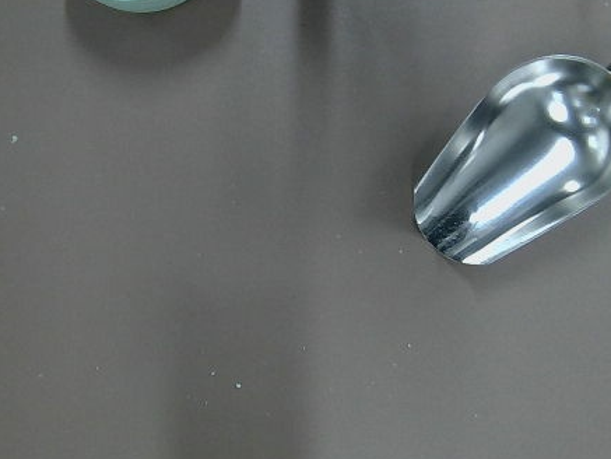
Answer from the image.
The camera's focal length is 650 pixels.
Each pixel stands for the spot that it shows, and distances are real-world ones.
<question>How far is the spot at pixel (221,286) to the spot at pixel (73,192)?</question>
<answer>Around 13.1 cm.</answer>
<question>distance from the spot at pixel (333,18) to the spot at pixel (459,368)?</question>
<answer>Approximately 26.4 cm.</answer>
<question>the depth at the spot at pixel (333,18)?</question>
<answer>47.7 cm from the camera.</answer>
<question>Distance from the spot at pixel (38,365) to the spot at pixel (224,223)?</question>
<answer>They're about 16.6 cm apart.</answer>
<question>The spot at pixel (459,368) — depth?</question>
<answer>43.2 cm, roughly.</answer>
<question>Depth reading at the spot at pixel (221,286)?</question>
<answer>45.2 cm.</answer>
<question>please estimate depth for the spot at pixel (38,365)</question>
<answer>45.2 cm or so.</answer>
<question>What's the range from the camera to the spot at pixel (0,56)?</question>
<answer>Approximately 49.2 cm.</answer>
